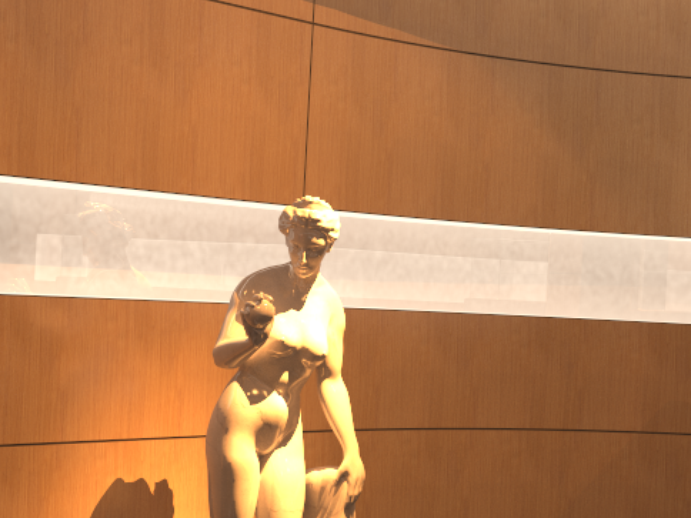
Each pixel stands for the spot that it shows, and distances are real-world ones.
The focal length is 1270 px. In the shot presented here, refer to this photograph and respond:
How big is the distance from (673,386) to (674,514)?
0.60 m

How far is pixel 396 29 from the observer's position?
5.44 metres

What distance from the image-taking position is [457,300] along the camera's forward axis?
5623mm

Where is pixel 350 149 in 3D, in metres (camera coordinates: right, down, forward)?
(0.02, -0.46, 5.30)

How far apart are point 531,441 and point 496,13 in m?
1.94

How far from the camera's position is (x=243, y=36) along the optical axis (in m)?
4.93

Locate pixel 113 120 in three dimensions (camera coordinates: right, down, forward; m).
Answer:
(-0.83, -0.50, 4.54)

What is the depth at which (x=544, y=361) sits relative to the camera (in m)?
5.80

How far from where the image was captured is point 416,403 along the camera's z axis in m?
5.52

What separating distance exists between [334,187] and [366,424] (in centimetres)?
102

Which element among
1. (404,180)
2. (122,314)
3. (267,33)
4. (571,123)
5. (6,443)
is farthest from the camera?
(571,123)

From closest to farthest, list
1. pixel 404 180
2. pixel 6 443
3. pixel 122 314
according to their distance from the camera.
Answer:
1. pixel 6 443
2. pixel 122 314
3. pixel 404 180

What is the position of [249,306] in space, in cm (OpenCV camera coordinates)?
(-30, 15, 396)

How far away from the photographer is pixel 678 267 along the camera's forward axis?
5.96 metres

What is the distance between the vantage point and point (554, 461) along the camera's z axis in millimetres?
5810

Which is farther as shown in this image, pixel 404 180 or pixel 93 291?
pixel 404 180

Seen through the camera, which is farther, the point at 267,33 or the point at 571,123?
the point at 571,123

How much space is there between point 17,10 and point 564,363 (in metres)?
2.93

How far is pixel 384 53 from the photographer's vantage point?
5405 mm

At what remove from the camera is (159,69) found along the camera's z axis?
4.67m

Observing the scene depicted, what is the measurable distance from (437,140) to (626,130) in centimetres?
97

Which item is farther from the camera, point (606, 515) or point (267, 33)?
point (606, 515)

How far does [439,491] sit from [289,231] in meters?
1.84
